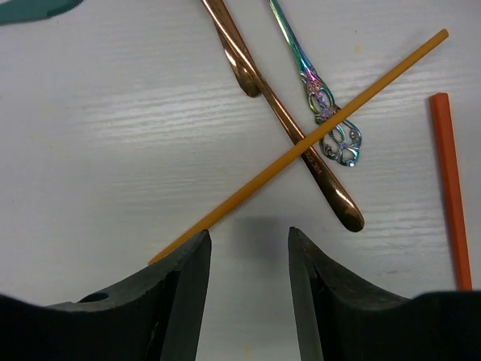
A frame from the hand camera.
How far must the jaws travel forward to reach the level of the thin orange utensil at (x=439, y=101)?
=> 5.0cm
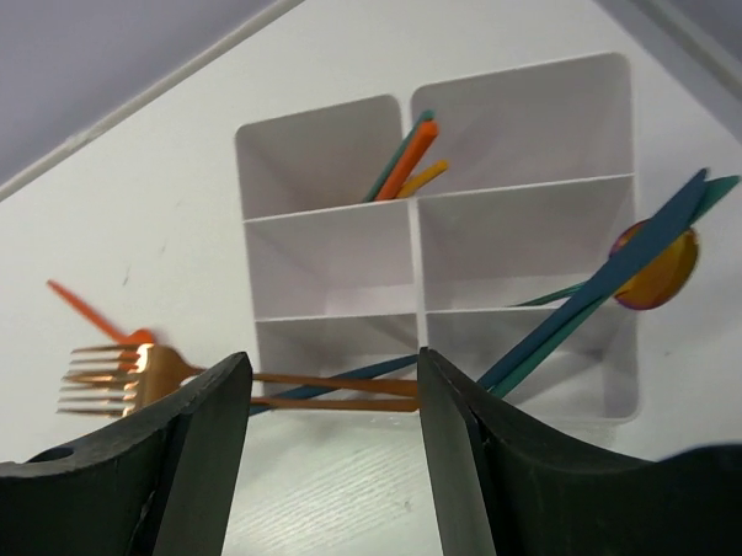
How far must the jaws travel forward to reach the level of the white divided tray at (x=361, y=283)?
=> 14.6cm
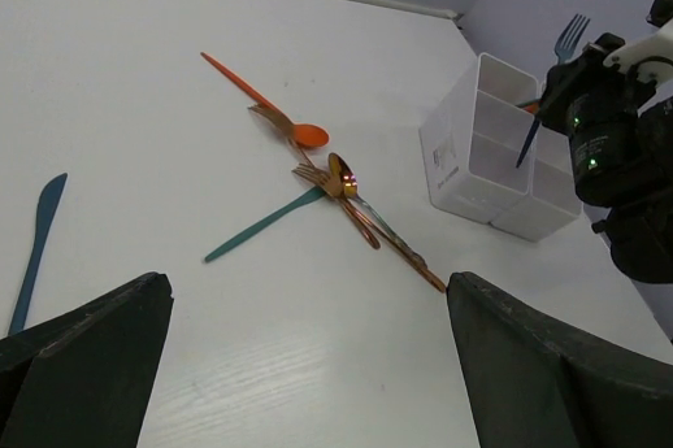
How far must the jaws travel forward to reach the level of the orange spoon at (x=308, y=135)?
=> 34.8cm
